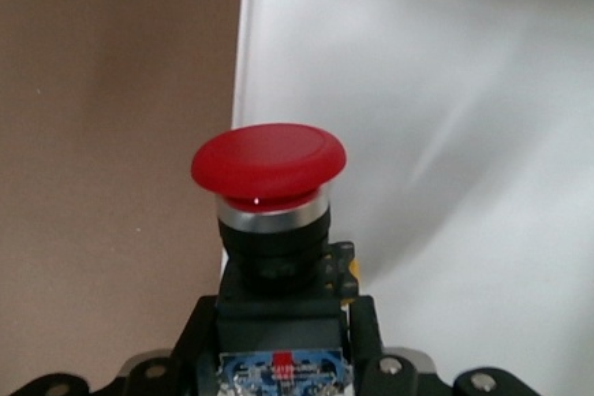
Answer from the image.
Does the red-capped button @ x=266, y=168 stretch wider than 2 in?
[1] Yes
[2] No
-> [2]
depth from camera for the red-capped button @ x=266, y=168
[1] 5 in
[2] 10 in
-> [1]
